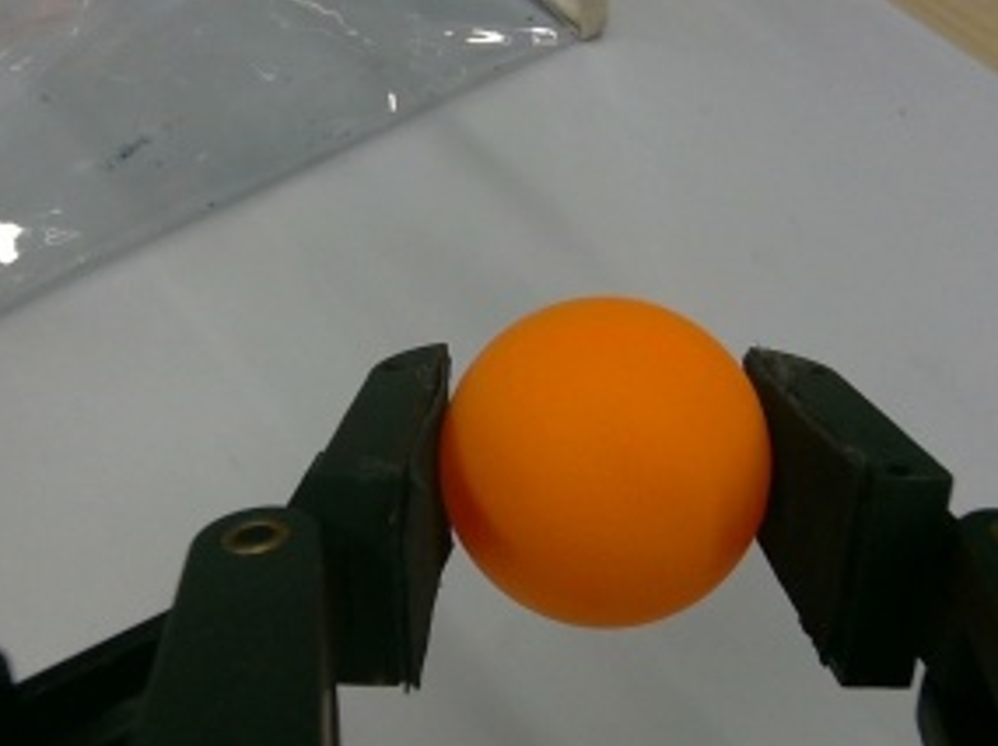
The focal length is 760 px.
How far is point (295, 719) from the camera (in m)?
0.05
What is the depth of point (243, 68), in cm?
25.1
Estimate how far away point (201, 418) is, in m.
0.19
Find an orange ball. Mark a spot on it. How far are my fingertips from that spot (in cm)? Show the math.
Where the fingertips would meet: pixel (594, 407), depth: about 11.2 cm
Orange ball: pixel (604, 457), depth: about 7.1 cm
Forward = object depth - fingertip depth = 7.1 - 11.2 = -4.1 cm
Right of the fingertips: about -0.2 cm
Down from the fingertips: about 0.2 cm
Distance = sqrt(forward^2 + right^2 + down^2) = sqrt((-4.1)^2 + (-0.2)^2 + 0.2^2) = 4.1 cm
